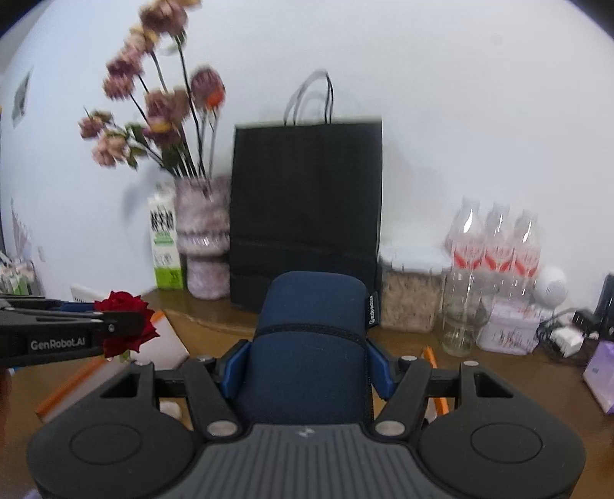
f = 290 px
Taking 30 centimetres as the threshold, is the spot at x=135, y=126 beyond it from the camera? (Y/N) Y
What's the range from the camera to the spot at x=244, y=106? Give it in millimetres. Approx. 504 millimetres
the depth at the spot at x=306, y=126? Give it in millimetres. Approx. 393 millimetres
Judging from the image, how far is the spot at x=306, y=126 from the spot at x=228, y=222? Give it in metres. Approx. 0.225 metres
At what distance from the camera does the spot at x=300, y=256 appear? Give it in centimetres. Approx. 45.6 centimetres
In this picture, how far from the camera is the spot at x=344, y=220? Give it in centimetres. Approx. 41.5 centimetres
